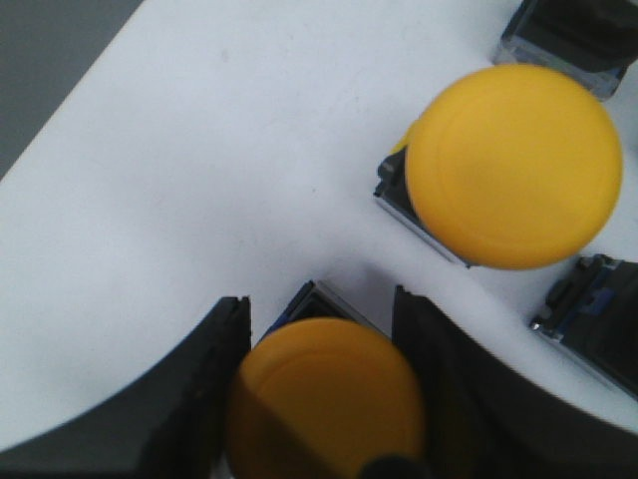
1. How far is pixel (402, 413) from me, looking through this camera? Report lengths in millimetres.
approximately 92 mm
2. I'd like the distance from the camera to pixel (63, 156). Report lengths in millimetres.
approximately 173 mm
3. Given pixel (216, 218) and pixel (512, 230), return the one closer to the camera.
pixel (512, 230)
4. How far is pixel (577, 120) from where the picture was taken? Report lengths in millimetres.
approximately 88 mm
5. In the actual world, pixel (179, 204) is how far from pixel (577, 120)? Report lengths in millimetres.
approximately 126 mm
